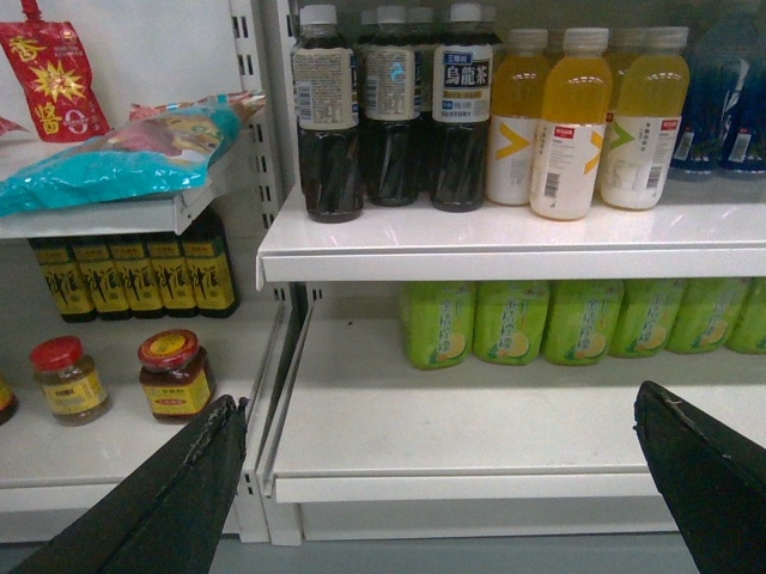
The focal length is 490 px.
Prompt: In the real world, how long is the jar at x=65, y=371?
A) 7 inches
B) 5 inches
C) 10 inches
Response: B

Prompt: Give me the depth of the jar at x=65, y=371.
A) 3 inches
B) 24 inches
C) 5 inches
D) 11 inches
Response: B

